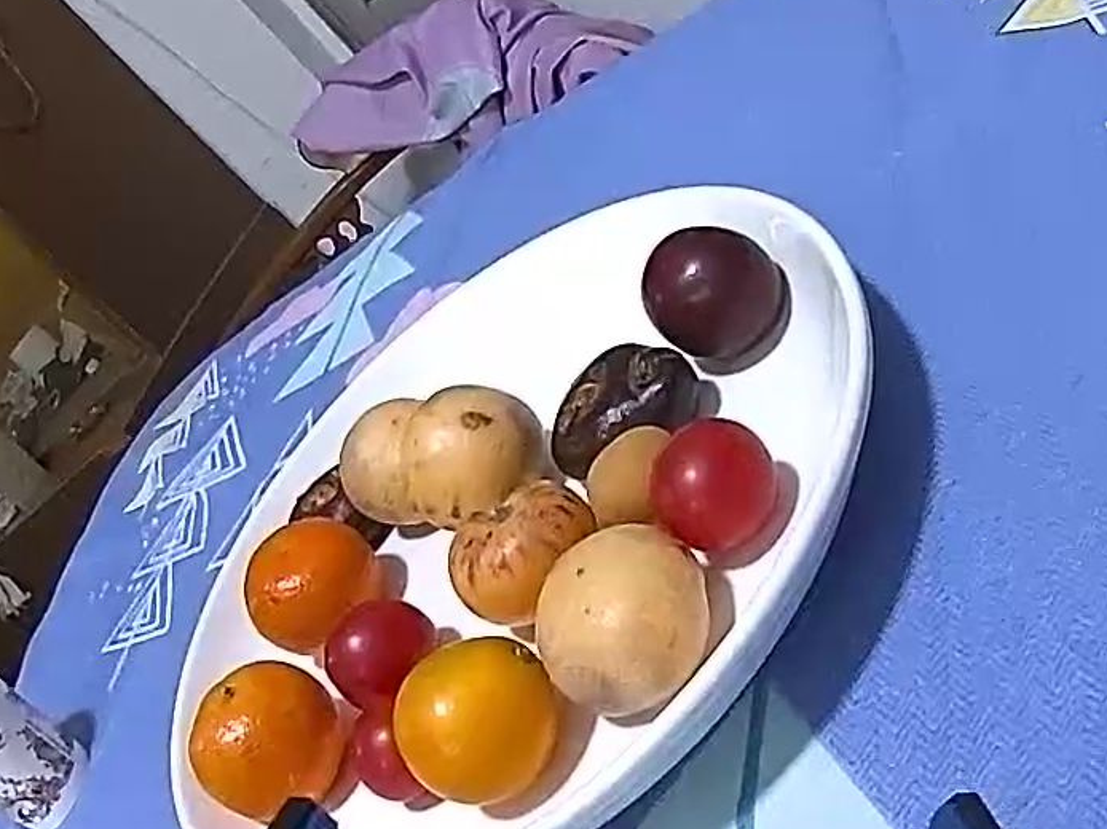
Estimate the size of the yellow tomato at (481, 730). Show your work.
True size ≈ 3.8 cm
Edges: (440, 648), (514, 796)
Size in pixels = √((514 − 440)² + (796 − 648)²) = 165 px
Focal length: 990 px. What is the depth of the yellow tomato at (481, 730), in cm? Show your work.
Distance = focal length × true size ÷ size in pixels = 990 × 3.8 ÷ 165 = 22.8 cm
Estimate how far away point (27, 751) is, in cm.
40.2
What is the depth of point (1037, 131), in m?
0.277
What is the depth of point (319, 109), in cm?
110.0
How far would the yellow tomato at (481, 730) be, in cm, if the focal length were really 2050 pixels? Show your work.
Distance = focal length × true size ÷ size in pixels = 2050 × 3.8 ÷ 165 = 47.2 cm
